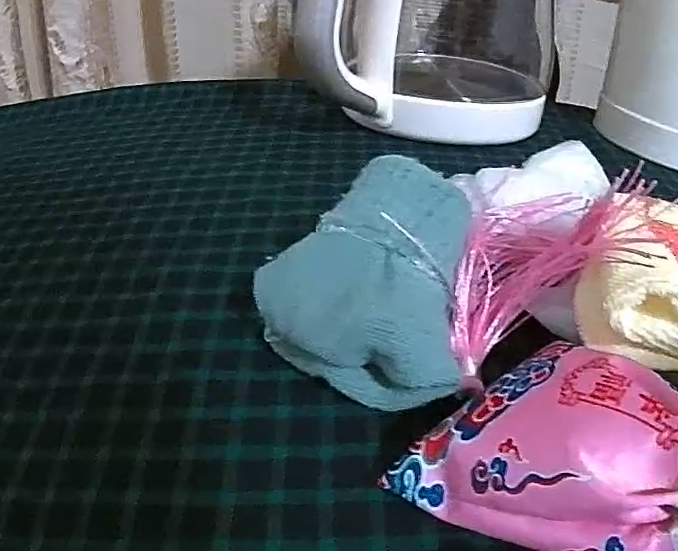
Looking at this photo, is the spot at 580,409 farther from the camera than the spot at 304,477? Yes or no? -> no
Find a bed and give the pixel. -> I don't see a bed.
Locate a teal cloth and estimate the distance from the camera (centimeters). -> 367,298, 19.1 centimetres
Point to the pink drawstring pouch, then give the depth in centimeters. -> 567,458, 13.4 centimetres
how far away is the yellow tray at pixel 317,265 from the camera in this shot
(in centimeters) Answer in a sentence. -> I can't spot any yellow tray.
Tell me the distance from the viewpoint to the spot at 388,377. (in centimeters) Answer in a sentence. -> The picture puts the spot at 388,377 at a depth of 19.0 centimetres.
